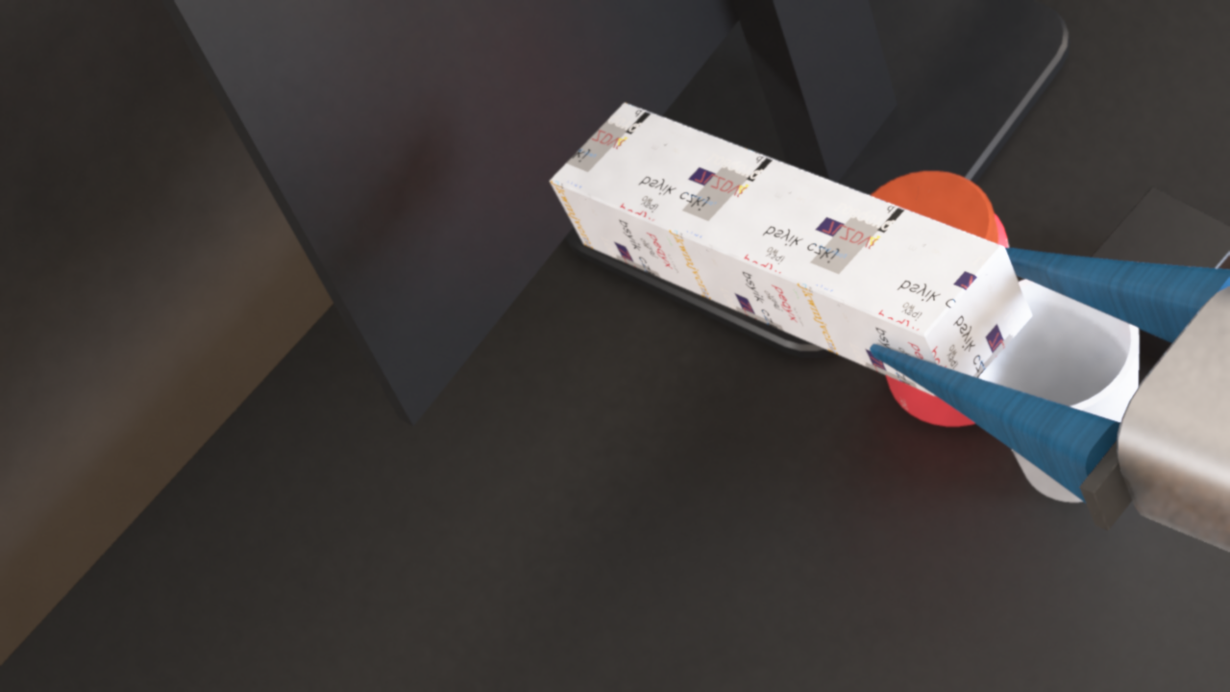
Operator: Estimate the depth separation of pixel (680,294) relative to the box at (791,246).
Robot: by 0.34 metres
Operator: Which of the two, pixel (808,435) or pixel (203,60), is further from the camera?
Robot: Pixel (808,435), I'd say.
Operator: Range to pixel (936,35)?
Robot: 1.42 metres from the camera.
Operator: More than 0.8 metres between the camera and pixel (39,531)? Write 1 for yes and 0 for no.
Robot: 1
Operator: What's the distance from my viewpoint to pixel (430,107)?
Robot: I'd say 1.16 metres.
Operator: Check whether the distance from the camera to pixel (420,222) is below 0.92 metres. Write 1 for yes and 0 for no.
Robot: 0
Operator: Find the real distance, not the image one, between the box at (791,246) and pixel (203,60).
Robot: Around 0.22 metres, point to point.
